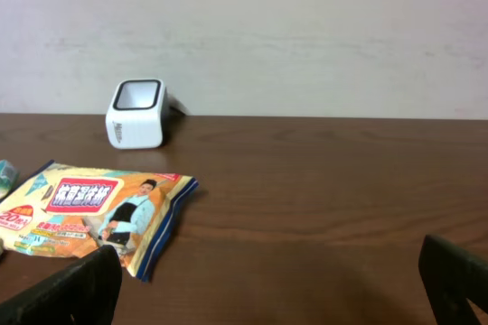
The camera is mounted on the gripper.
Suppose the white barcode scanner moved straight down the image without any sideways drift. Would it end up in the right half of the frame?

no

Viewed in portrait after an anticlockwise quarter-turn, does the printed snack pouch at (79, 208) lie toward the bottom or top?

bottom

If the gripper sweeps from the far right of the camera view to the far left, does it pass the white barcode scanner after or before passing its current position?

after

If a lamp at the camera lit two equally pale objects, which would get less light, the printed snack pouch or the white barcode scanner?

the white barcode scanner

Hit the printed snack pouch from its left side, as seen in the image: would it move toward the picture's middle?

yes

